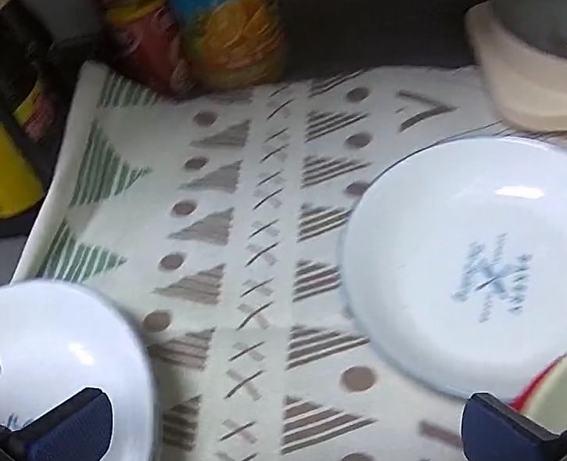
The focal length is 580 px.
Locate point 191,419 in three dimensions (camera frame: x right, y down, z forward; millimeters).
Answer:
(-48, 97, 288)

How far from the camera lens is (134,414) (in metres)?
0.274

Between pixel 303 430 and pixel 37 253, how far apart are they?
8.53 inches

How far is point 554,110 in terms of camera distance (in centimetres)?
34.8

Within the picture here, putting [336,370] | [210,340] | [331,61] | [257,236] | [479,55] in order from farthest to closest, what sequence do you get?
[331,61], [479,55], [257,236], [210,340], [336,370]

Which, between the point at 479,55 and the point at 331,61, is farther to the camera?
the point at 331,61

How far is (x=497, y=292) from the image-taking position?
29.7 cm

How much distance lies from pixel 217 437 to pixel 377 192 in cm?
15.9

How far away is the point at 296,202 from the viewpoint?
375mm

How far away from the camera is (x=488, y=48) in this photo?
403 mm

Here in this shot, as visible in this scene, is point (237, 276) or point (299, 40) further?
point (299, 40)

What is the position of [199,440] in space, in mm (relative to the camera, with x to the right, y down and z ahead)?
(-43, 106, 280)

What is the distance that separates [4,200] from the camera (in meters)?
0.391

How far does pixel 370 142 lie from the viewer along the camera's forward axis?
39.3 centimetres

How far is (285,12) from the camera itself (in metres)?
0.478

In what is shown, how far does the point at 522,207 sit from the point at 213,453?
0.221 meters

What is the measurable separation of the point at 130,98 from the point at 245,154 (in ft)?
0.359

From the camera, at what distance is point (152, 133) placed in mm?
448

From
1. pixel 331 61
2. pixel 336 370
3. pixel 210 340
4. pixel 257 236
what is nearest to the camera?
pixel 336 370

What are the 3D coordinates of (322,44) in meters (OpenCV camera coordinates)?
(0.033, -0.156, 0.471)

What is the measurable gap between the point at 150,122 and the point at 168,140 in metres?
0.024

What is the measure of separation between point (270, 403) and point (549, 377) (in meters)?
0.157

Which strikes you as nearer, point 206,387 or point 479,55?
point 206,387
